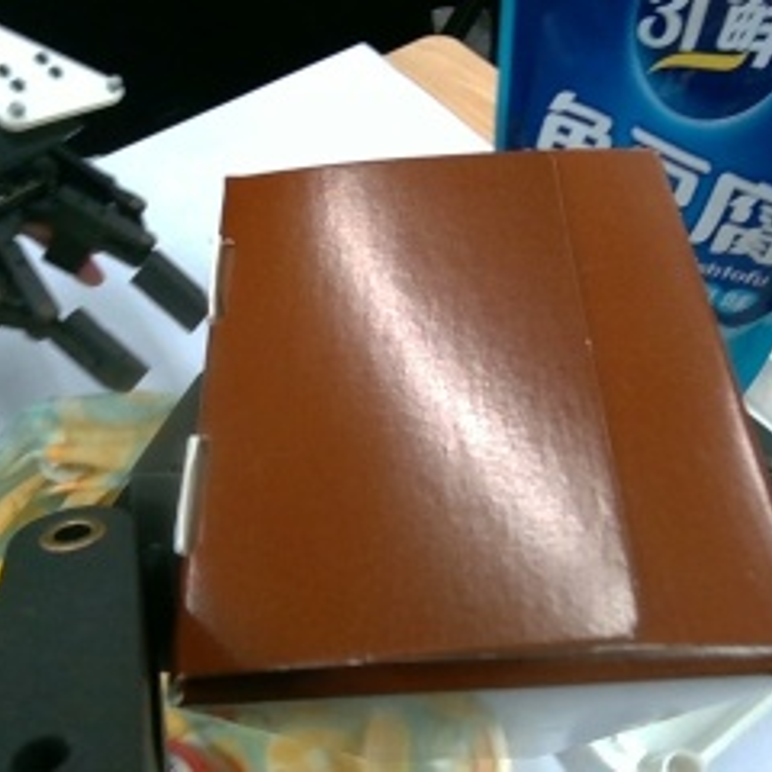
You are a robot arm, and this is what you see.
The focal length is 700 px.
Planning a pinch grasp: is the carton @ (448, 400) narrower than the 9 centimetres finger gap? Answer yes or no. yes
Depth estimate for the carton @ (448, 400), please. approximately 7.8 centimetres
